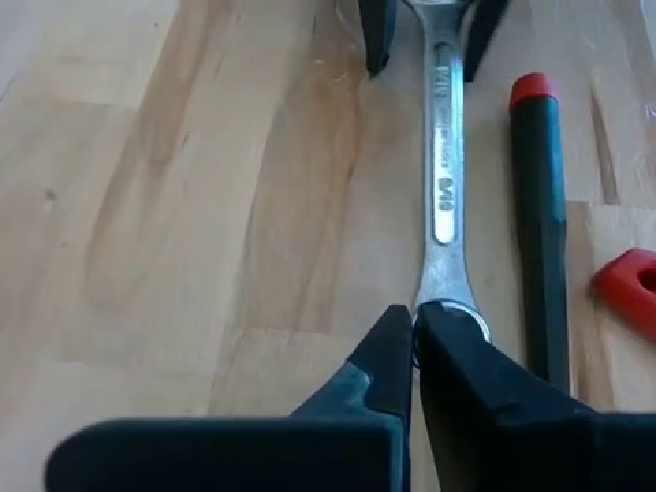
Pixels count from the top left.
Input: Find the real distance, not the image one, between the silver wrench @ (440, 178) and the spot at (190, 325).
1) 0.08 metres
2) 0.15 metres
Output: 1) 0.08 metres
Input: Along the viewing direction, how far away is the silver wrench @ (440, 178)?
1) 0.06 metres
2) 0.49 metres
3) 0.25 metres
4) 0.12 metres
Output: 4) 0.12 metres
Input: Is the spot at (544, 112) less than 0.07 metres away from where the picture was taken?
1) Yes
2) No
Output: 2) No
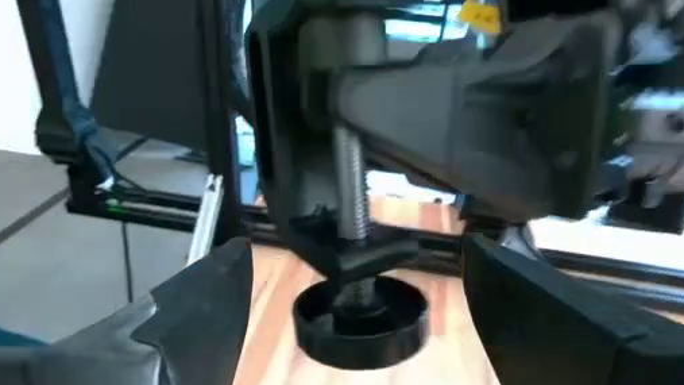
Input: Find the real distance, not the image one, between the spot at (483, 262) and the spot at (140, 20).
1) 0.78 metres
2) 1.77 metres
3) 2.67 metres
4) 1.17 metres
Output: 3) 2.67 metres
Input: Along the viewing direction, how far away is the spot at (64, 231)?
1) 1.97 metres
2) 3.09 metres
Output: 1) 1.97 metres
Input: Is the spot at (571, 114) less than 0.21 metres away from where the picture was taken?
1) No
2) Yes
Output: 2) Yes
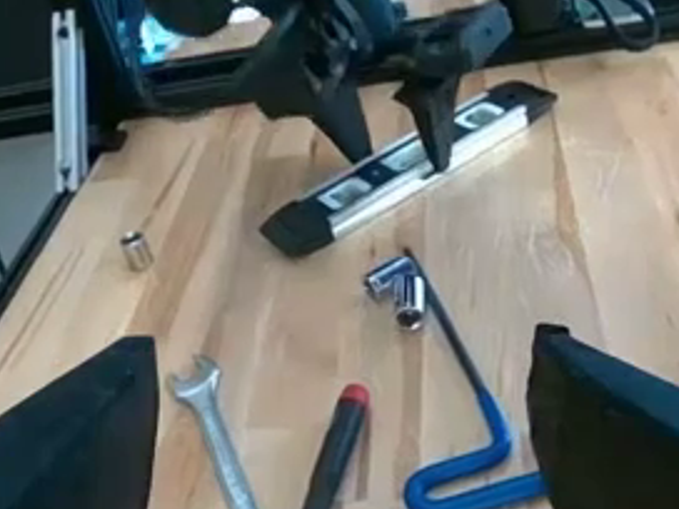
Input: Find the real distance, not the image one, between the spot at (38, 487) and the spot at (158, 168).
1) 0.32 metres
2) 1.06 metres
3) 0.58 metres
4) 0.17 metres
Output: 3) 0.58 metres
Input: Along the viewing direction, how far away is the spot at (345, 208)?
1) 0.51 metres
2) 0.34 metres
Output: 1) 0.51 metres
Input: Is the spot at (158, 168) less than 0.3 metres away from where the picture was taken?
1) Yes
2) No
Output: 2) No
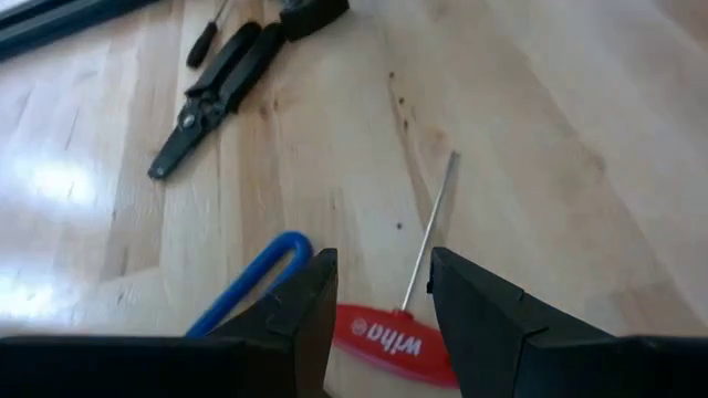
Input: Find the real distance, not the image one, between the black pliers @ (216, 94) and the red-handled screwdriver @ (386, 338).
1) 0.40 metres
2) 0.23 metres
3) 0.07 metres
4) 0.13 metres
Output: 2) 0.23 metres
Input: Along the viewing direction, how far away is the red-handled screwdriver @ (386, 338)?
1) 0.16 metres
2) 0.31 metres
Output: 1) 0.16 metres
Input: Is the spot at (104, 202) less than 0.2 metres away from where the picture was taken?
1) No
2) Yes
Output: 1) No
